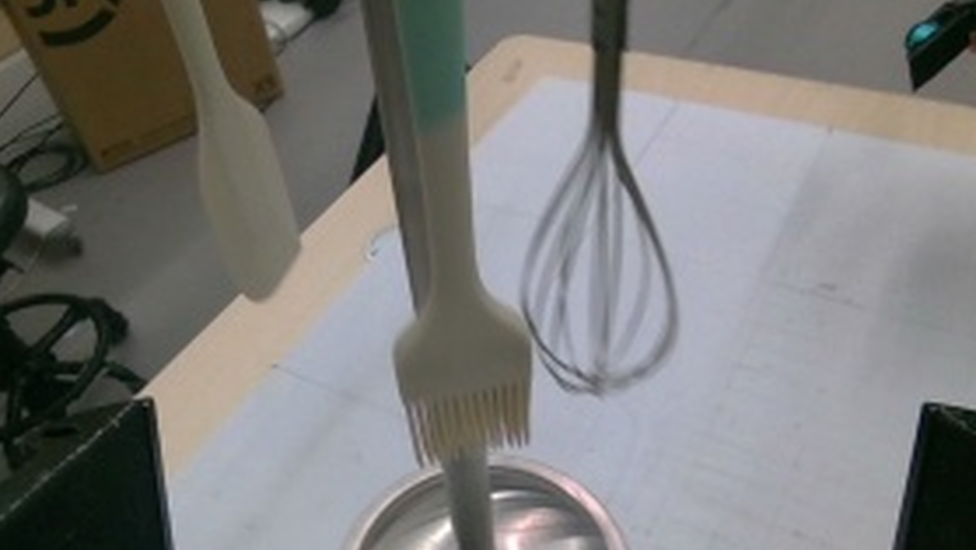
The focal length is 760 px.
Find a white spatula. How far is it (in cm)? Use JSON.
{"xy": [239, 180], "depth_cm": 21.5}
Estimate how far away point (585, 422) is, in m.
0.439
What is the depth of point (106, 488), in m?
0.080
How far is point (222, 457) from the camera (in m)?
0.448
